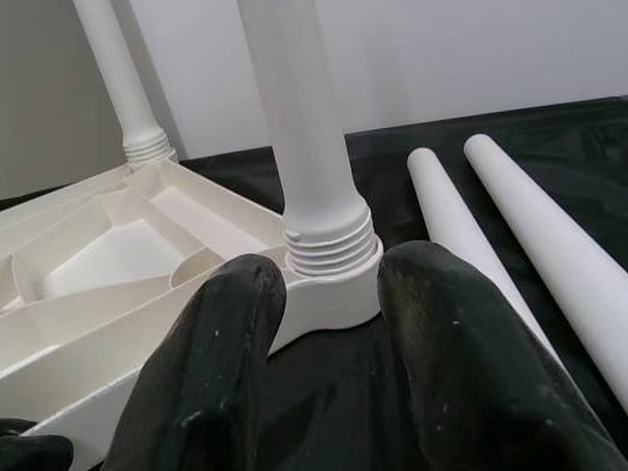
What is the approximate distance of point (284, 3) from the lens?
0.608 ft

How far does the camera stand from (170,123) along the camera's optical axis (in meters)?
0.582

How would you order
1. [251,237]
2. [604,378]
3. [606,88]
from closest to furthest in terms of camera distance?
[604,378] < [251,237] < [606,88]

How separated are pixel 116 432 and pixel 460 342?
46 mm

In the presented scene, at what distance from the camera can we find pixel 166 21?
1.740 feet

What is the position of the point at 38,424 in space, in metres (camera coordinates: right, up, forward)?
(-0.106, -0.072, 0.185)

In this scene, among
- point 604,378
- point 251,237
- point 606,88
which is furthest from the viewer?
point 606,88

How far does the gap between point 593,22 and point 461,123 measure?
14.1 cm

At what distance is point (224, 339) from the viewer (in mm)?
67

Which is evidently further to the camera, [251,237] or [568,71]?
[568,71]

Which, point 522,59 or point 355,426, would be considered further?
point 522,59

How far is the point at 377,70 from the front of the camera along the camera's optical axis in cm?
51.2

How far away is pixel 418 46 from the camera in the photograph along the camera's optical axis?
493 mm

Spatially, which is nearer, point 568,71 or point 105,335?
point 105,335

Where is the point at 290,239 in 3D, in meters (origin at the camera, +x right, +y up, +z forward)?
(-0.012, -0.002, 0.243)

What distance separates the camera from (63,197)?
0.436 m

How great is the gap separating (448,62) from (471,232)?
28.5cm

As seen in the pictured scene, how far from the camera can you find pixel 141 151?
44.4 cm

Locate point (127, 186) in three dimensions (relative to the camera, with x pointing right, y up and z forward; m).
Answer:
(-0.176, 0.046, 0.451)

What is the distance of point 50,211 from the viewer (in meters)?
0.404

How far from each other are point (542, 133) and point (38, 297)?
1.422 ft

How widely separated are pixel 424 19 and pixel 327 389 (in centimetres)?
39.6

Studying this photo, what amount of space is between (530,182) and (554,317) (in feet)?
0.316
